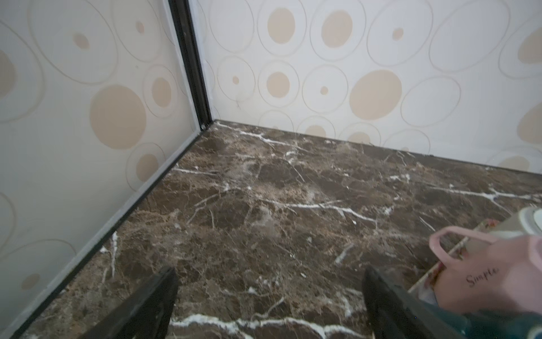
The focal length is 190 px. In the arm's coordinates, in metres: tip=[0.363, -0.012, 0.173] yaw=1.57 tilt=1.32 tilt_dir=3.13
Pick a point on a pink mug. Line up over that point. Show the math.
Pink mug: pixel (494, 280)
Where the gripper would land: below the image
Gap right in the image: about 0.213 m
Gap up in the image: about 0.028 m
Image right, in the arm's axes = (cos(yaw), sin(yaw)) = (cos(1.57), sin(1.57)) = (0.001, 1.000)
Image up, in the arm's axes = (-sin(yaw), cos(yaw)) = (-1.000, 0.001)
Move = gap right * image right + gap up * image up = 0.213 * (0.001, 1.000) + 0.028 * (-1.000, 0.001) = (-0.028, 0.213) m
New position = tip + move = (0.363, -0.012) + (-0.028, 0.213) = (0.335, 0.201) m
Length of the move = sqrt((-0.028)^2 + 0.213^2) = 0.215 m
Already lined up (within 0.02 m)? 0.215 >= 0.02, so no
